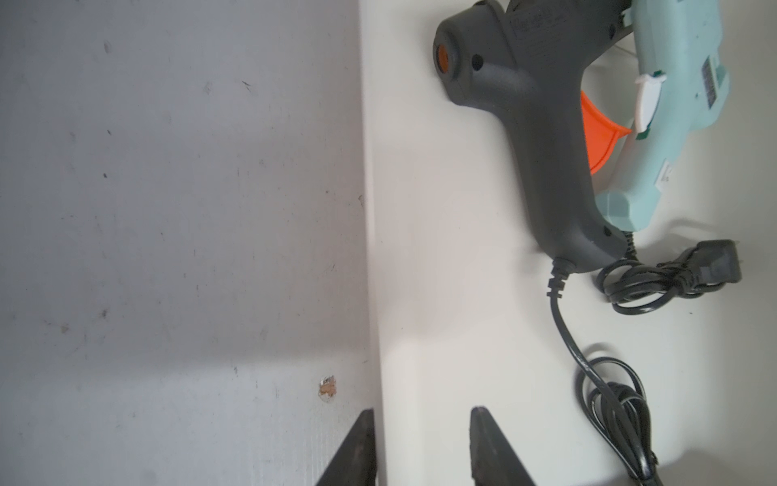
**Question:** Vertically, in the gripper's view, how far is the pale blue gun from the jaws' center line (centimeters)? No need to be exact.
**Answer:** up by 10

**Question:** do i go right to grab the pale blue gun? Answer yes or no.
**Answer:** yes

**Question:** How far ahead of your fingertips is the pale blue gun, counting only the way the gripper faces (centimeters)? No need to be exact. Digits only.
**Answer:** 10

